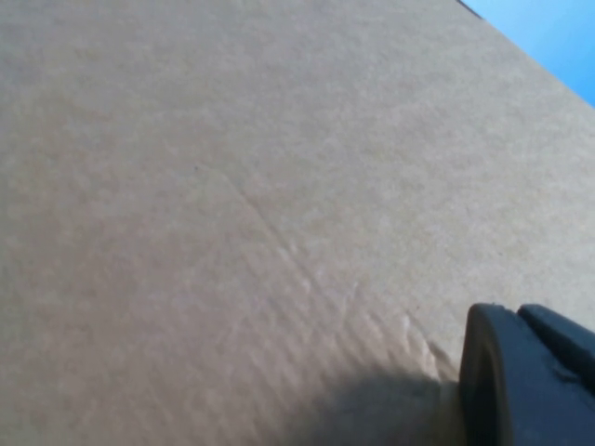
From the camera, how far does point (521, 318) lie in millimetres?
111

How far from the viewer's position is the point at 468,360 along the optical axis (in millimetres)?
114

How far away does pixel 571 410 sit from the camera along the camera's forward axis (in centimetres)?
8.0

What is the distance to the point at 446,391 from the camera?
12.2 centimetres

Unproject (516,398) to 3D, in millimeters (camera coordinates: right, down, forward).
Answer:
(31, 24, 82)

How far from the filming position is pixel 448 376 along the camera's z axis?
0.409 feet

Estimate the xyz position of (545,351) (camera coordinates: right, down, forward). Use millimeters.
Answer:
(42, 21, 97)

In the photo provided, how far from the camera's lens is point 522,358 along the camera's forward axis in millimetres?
94

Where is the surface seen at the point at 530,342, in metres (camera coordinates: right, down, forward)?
(0.040, 0.020, 0.099)

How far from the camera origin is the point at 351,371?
0.120m

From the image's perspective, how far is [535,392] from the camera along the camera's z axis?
3.30 inches

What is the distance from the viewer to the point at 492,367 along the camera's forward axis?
0.095m
